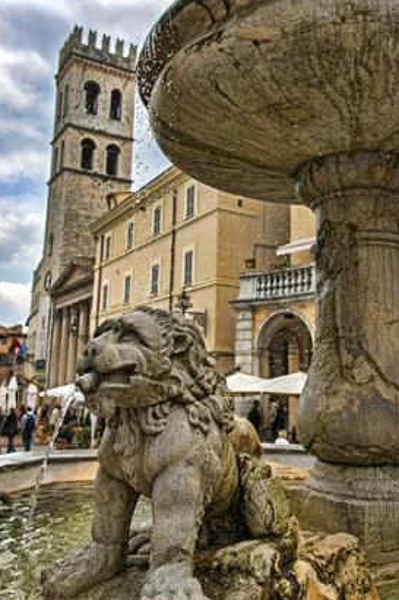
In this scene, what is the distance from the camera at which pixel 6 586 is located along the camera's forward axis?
320 centimetres

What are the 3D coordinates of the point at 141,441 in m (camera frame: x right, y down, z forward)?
(-0.19, 0.47, 2.04)

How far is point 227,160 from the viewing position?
4.18 metres

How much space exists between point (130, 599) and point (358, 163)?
110 inches

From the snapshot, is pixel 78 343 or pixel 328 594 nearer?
pixel 328 594

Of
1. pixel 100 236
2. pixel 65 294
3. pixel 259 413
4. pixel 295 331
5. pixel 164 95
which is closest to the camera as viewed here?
pixel 164 95

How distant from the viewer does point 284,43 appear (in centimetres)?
286

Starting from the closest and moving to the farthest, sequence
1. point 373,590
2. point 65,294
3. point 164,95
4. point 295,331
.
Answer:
point 373,590 < point 164,95 < point 295,331 < point 65,294

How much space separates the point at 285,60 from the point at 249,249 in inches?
879

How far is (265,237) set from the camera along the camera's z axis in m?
25.8

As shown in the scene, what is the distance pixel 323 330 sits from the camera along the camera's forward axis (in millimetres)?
3809

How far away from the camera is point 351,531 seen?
3.23m

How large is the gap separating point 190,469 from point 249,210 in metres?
23.7

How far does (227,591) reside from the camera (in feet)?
6.10

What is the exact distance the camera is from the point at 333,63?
293cm

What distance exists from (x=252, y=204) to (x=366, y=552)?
22824 mm

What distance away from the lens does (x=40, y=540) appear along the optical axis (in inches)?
163

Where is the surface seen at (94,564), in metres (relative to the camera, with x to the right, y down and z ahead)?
(-0.34, 0.85, 2.02)

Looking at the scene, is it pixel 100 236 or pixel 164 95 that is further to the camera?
pixel 100 236

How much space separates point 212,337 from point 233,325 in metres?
1.20

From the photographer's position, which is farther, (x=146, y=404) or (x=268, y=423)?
(x=268, y=423)

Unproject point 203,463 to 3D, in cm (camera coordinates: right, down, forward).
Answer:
(2, 54, 204)

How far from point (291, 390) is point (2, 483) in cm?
750
